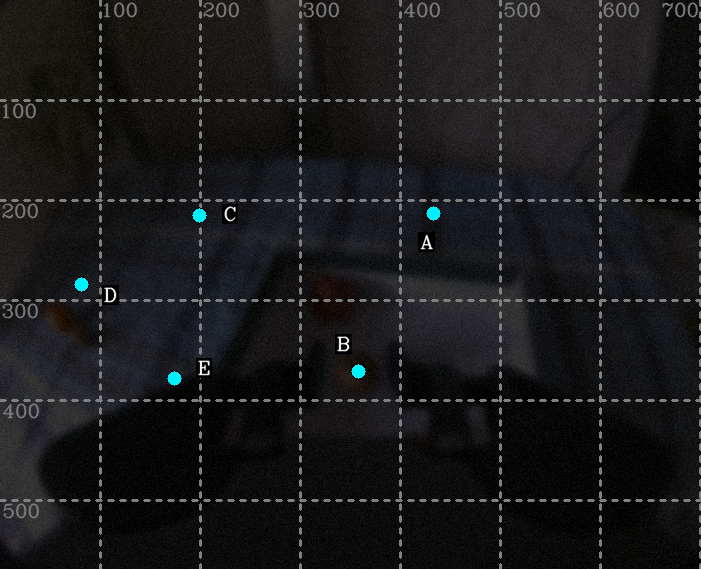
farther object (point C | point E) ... Point C
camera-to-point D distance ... 0.279 m
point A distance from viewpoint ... 0.314 m
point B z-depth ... 0.179 m
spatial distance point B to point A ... 0.191 m
